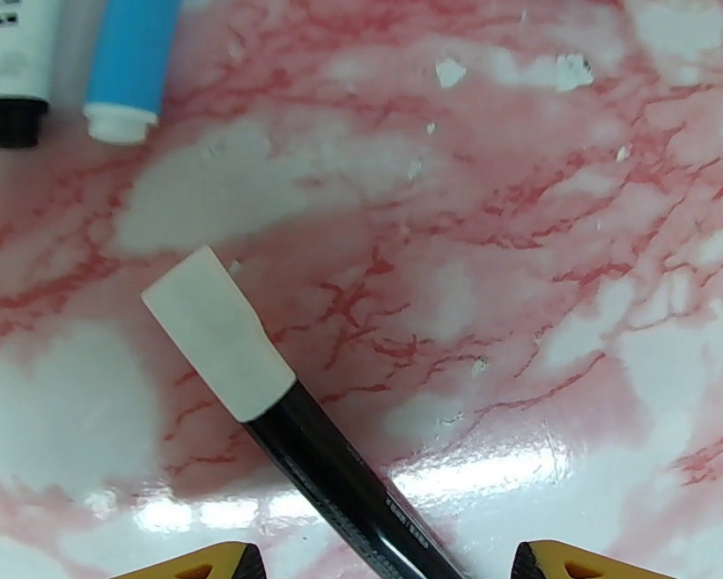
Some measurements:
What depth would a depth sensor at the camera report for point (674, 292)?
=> 13.7 cm.
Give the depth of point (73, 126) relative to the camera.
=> 10.9 cm.
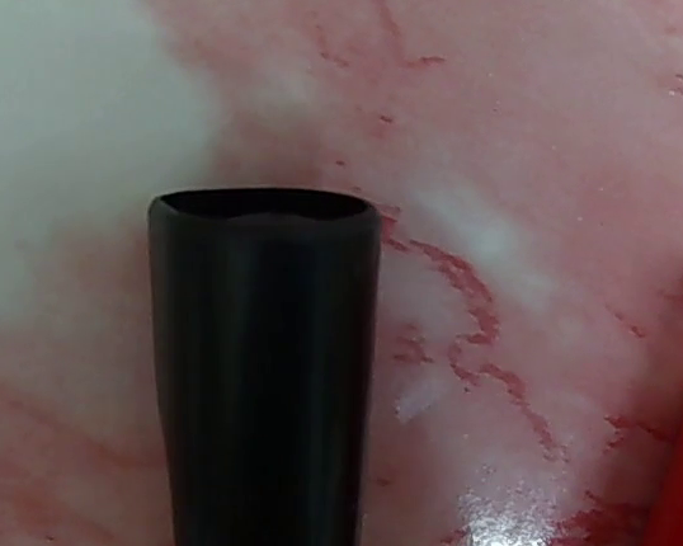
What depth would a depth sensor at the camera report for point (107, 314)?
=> 6.7 cm.
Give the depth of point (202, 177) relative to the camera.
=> 6.6 cm.
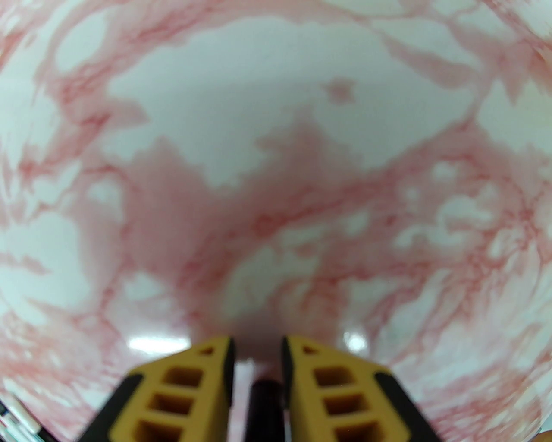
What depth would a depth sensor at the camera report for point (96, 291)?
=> 9.6 cm.
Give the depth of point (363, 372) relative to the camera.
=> 6.1 cm.
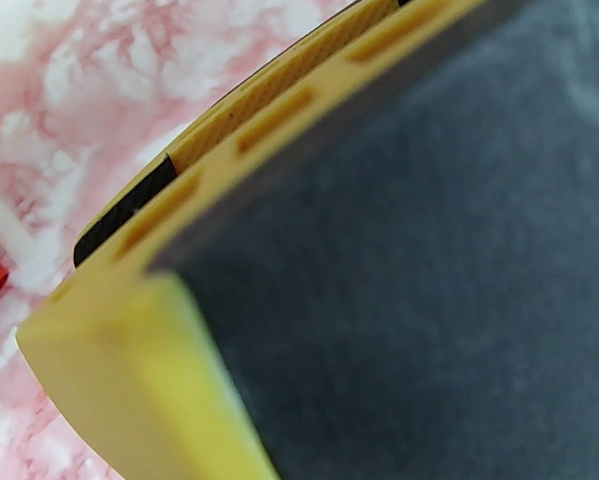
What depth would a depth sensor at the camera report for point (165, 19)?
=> 31.8 cm.
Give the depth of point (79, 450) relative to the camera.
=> 21.6 cm.
